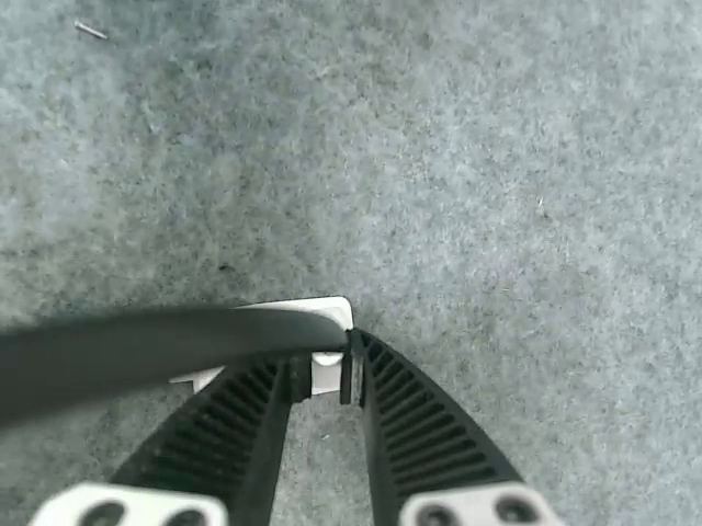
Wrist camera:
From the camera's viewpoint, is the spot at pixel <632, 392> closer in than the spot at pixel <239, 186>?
no

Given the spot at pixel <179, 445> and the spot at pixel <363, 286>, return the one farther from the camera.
the spot at pixel <363, 286>

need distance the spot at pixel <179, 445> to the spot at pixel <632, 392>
roughly 19.1 centimeters

